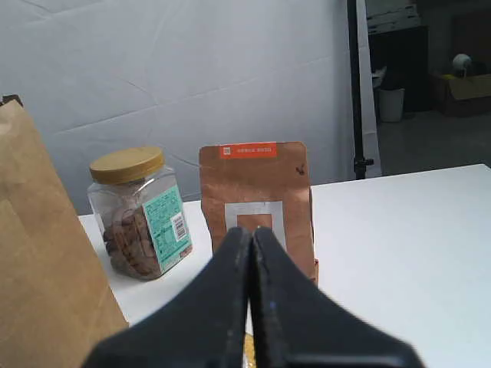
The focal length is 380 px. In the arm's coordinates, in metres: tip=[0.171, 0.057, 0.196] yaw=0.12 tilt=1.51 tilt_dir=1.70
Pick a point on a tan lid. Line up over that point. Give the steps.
Tan lid: at (127, 165)
Going straight down, the gripper lands: below the picture
Offset right in the picture ≈ -0.164 m
Offset up in the picture ≈ 0.351 m
Picture right, in the arm's axes = (cos(yaw), sin(yaw)) = (cos(0.12), sin(0.12)) = (0.993, 0.120)
Picture up, in the arm's axes = (-sin(yaw), cos(yaw)) = (-0.120, 0.993)
Move = offset right × picture right + offset up × picture up = -0.164 × (0.993, 0.120) + 0.351 × (-0.120, 0.993) = (-0.205, 0.329) m
New position = tip + move = (0.171, 0.057) + (-0.205, 0.329) = (-0.034, 0.386) m
Distance to move = √((-0.205)² + 0.329²) = 0.388 m
Lined up before moving (within 0.02 m)? 0.388 ≥ 0.02, so no
